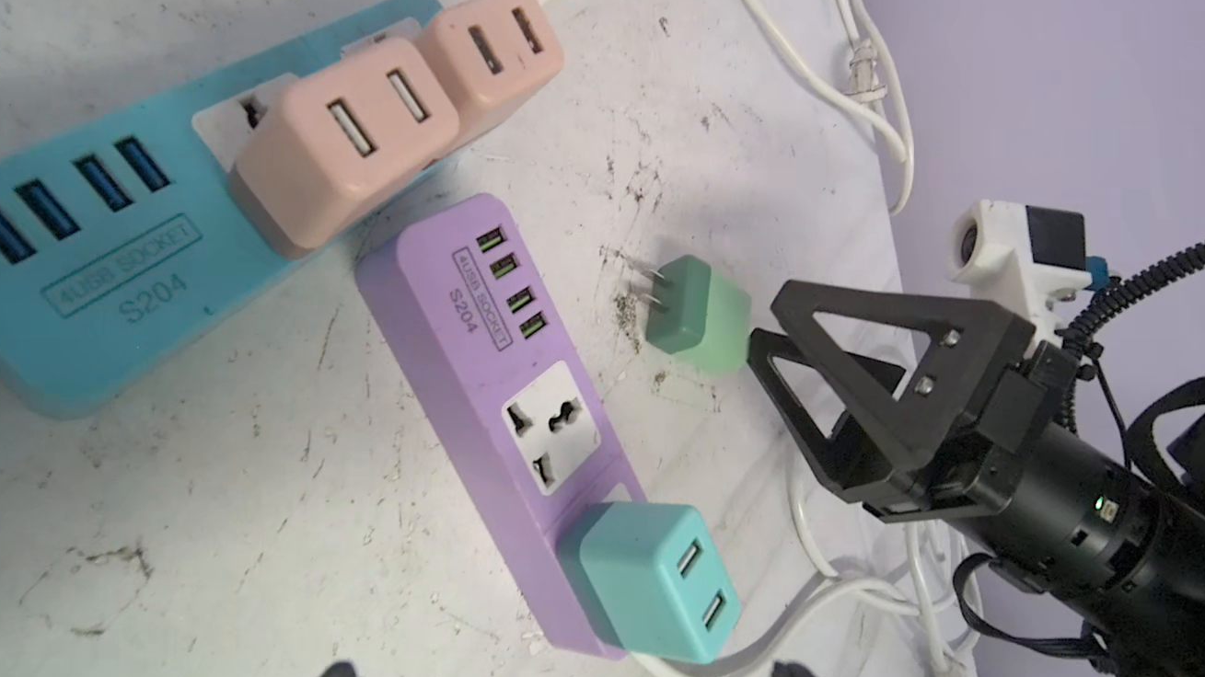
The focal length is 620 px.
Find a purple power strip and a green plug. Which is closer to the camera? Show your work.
Purple power strip: pixel (470, 380), depth ≈ 19.9 cm
Green plug: pixel (696, 315), depth ≈ 29.2 cm
Depths: 19.9 < 29.2
Answer: purple power strip
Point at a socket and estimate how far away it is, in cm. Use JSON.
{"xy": [553, 426], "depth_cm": 22.3}
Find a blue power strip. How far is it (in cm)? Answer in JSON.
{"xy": [90, 284], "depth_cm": 13.8}
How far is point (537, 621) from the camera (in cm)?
23.7
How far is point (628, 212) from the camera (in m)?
0.31
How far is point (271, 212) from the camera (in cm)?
15.2
